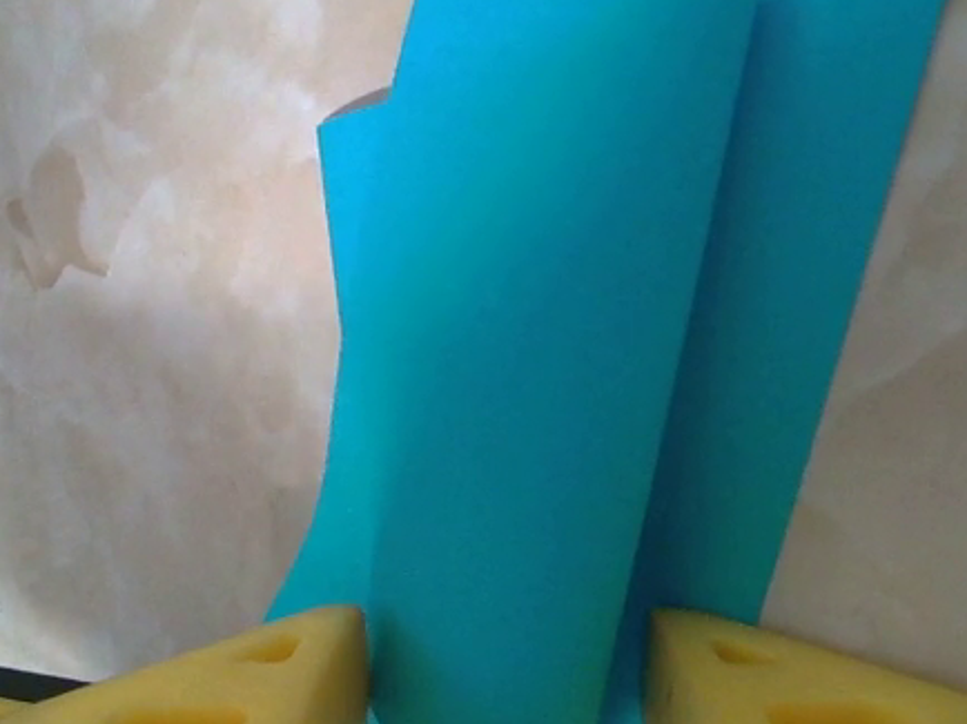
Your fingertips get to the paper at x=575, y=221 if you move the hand 0.01 metres right, 0.05 metres up and 0.00 metres forward.
